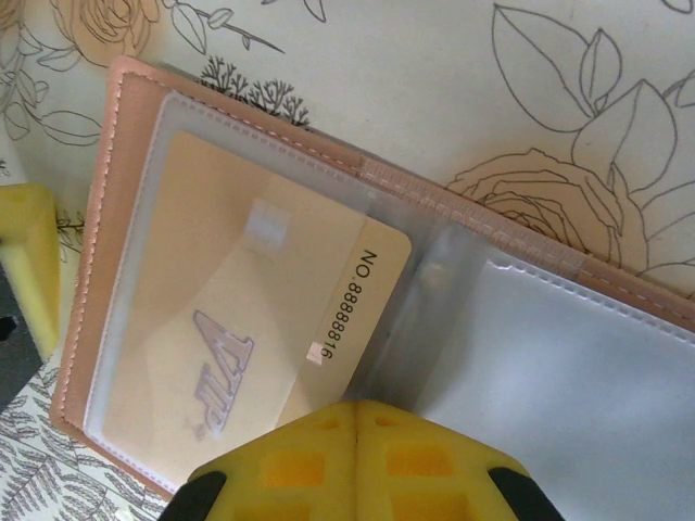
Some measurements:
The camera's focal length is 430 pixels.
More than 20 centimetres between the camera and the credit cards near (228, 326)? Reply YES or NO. NO
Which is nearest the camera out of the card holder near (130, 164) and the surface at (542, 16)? surface at (542, 16)
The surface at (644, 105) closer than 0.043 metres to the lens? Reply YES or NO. NO
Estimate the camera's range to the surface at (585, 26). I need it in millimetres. 70
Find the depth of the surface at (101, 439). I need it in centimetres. 12.3
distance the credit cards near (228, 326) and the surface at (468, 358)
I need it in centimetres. 5.5
